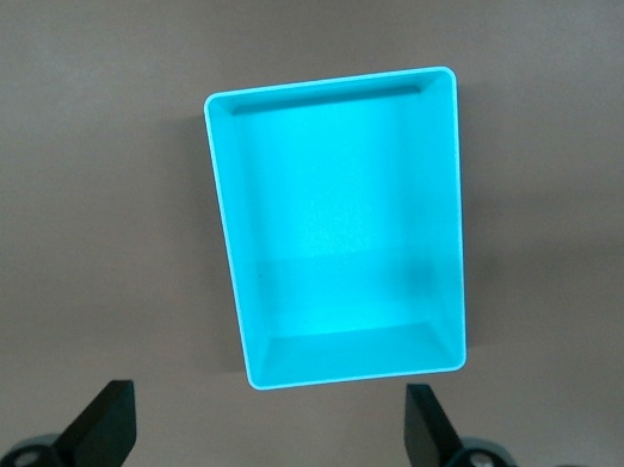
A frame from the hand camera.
Along the approach vector, what's the offset from the TCP to the turquoise bin at (338, 176)?
(A) 23.9 inches
(B) 15.5 inches
(C) 10.0 inches
(B) 15.5 inches
Shift needed to aim at the turquoise bin at (338, 176), excluding any forward motion?
(A) left: 2.1 inches; down: 2.9 inches
(B) left: 2.1 inches; up: 2.9 inches
(C) right: 2.1 inches; down: 2.9 inches
(D) right: 2.1 inches; up: 2.9 inches
(D) right: 2.1 inches; up: 2.9 inches
